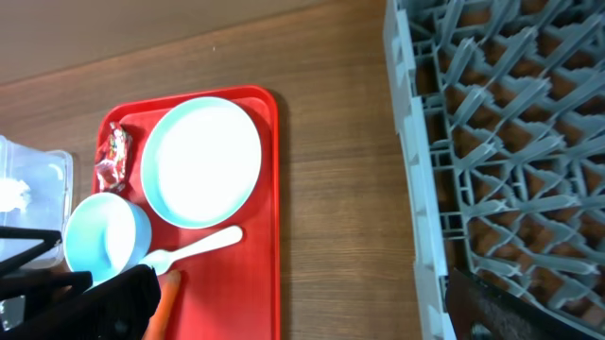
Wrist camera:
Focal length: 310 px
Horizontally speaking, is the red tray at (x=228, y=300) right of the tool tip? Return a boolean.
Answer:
false
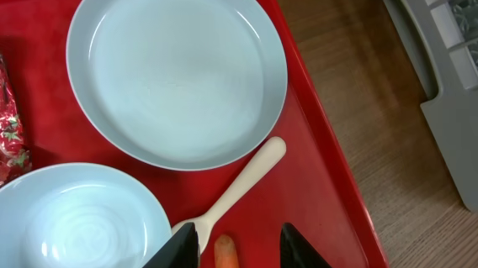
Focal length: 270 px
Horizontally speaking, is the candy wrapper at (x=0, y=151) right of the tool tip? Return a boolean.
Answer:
false
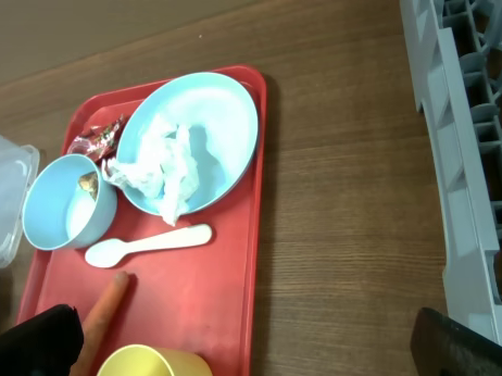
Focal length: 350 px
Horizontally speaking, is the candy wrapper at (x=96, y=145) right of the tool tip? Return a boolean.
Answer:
false
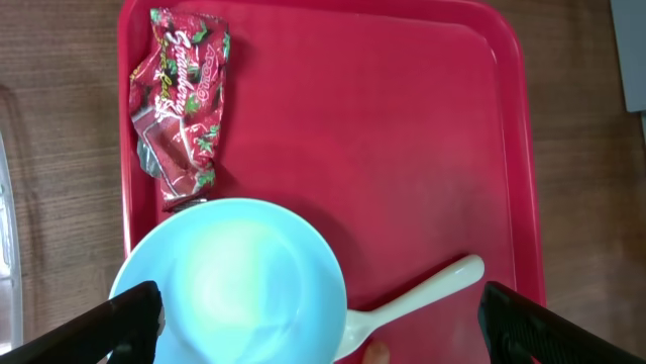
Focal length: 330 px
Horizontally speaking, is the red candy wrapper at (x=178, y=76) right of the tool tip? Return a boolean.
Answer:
false
